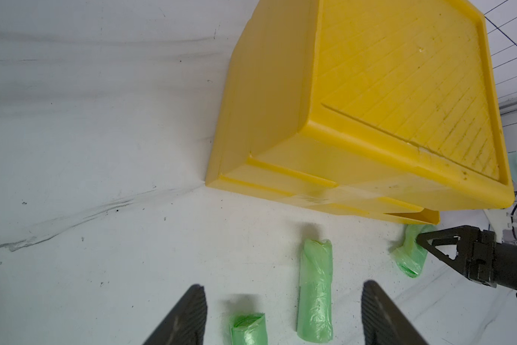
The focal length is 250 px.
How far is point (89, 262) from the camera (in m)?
0.240
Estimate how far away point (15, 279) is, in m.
0.215
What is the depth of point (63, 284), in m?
0.228
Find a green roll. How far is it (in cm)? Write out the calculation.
Pixel: (314, 327)
Endpoints: (299, 291), (330, 291)
Apparent span = 330 - 299 = 31 px
True span ≈ 3.9 cm
Depth = focal length × true span / apparent span = 250 × 3.9 / 31 = 31.5 cm
